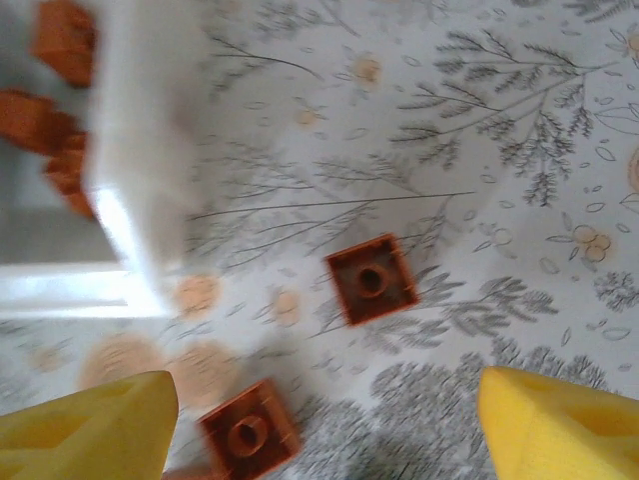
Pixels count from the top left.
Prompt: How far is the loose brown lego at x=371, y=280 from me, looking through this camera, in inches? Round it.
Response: 6in

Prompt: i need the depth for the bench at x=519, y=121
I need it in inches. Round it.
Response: 8in

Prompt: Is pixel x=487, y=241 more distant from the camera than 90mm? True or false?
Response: true

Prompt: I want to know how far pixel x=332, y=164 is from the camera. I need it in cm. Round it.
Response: 20cm

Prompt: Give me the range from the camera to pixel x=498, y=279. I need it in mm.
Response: 179mm

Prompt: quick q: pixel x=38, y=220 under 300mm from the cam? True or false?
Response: true

